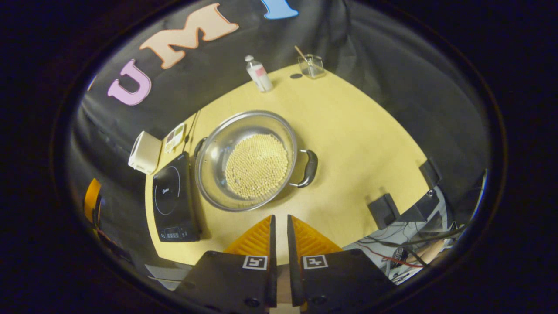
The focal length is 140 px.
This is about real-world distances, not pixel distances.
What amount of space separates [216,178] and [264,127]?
0.200 meters

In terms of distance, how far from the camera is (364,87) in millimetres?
668

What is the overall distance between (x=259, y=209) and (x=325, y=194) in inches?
5.90

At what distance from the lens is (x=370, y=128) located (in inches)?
11.54

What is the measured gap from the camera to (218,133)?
13.52 inches

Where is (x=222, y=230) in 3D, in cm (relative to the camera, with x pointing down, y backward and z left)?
(20.2, -29.8, 14.7)

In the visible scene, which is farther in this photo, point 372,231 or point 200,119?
point 200,119

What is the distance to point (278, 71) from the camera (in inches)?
22.19

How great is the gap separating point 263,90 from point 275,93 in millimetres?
49

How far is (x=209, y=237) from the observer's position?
297 millimetres

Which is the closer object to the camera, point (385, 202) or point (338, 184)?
point (385, 202)

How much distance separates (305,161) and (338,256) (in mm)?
266

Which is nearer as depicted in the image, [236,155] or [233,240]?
[233,240]

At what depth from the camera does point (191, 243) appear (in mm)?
301

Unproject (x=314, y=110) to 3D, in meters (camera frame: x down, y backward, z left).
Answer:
(-0.166, -0.376, -0.101)

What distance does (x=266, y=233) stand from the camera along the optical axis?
10.2 cm

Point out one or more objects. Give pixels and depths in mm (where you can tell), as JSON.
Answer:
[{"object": "steel pot", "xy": [246, 159], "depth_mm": 371}, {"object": "small bottle", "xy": [258, 73], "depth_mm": 392}, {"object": "glass holder", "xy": [311, 66]}]

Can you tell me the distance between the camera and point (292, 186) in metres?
0.298
